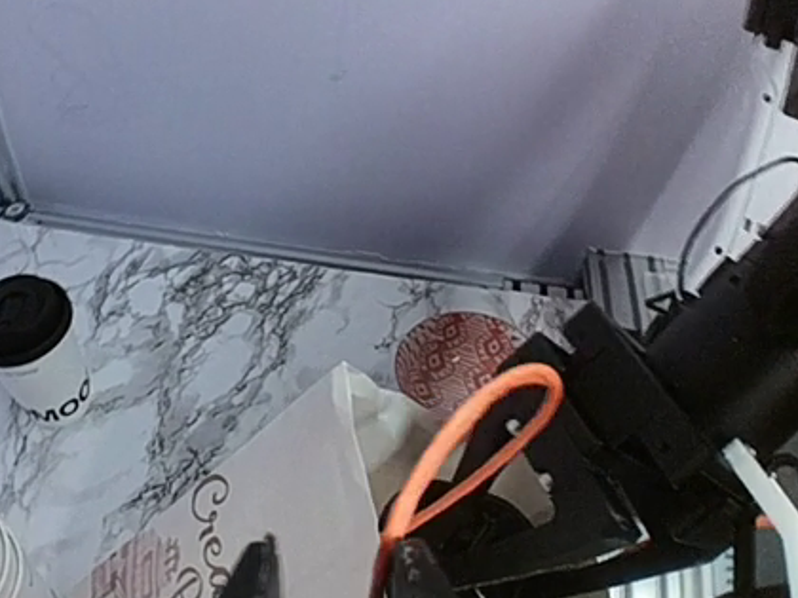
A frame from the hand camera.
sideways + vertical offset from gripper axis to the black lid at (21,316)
Left 23.3 centimeters, down 15.1 centimeters

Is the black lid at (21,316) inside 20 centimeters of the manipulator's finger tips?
No

